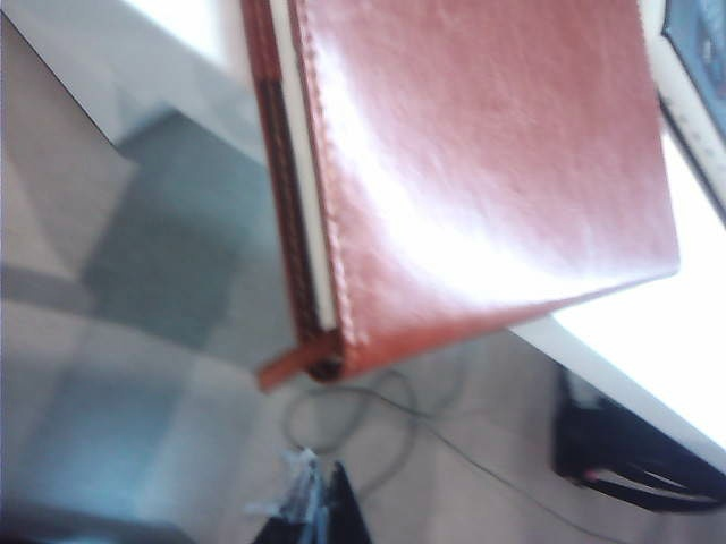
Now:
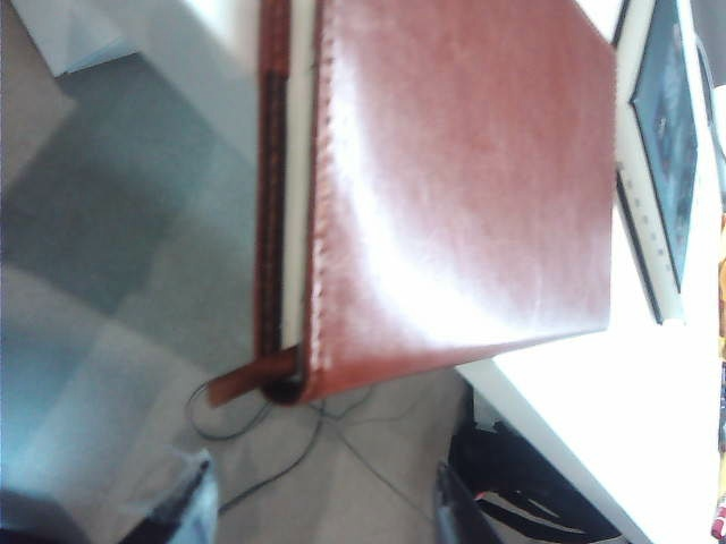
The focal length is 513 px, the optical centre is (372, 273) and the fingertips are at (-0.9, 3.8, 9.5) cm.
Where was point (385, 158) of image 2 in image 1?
[387, 134]
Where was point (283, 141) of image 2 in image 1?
[288, 139]
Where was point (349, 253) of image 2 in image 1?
[368, 230]
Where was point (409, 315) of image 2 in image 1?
[443, 282]
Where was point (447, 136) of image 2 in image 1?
[451, 103]
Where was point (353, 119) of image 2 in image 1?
[347, 104]
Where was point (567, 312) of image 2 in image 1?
[628, 259]
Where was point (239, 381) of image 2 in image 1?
[286, 368]
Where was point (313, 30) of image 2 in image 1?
[291, 29]
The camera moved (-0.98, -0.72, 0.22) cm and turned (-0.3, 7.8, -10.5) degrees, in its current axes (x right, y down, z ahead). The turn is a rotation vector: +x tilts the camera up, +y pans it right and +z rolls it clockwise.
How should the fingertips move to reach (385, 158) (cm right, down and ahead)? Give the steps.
In image 1: (387, 134)
Lens distortion: small
Corrected for the turn = (387, 134) rotated by (0.3, -7.8, 10.5) degrees = (343, 130)
Parallax in x = 343 − 385 = -42 px
Pixels from centre = 343 − 372 = -29 px
Depth = (focal length × move right − pixels from centre × move ahead) / parallax = (513 × (-0.98) − (-29) × 0.22) / (-42) = (-502.74 − (-6.38)) / (-42) = -496.36 / (-42) = 11.8 cm
Right of the camera = (x − centre x) × depth / focal length = (385 − 372) × 11.8 / 513 = 0.3 cm
Down from the camera = (y − centre y) × depth / focal length = (158 − 273) × 11.8 / 513 = -2.6 cm
Offset = (right, down, depth) − fingertips = (0.3, -2.6, 11.8) − (-0.9, 3.8, 9.5) = (1.2, -6.4, 2.3) cm
Between the fingers? no
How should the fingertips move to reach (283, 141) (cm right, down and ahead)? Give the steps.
In image 1: (288, 139)
Lens distortion: small
Corrected for the turn = (288, 139) rotated by (0.3, -7.8, 10.5) degrees = (242, 112)
Parallax in x = 242 − 283 = -41 px
Pixels from centre = 242 − 372 = -130 px
Depth = (focal length × move right − pixels from centre × move ahead) / parallax = (513 × (-0.98) − (-130) × 0.22) / (-41) = (-502.74 − (-28.6)) / (-41) = -474.14 / (-41) = 11.6 cm
Right of the camera = (x − centre x) × depth / focal length = (283 − 372) × 11.6 / 513 = -2.0 cm
Down from the camera = (y − centre y) × depth / focal length = (141 − 273) × 11.6 / 513 = -3.0 cm
Offset = (right, down, depth) − fingertips = (-2.0, -3.0, 11.6) − (-0.9, 3.8, 9.5) = (-1.1, -6.8, 2.1) cm
Between the fingers? no
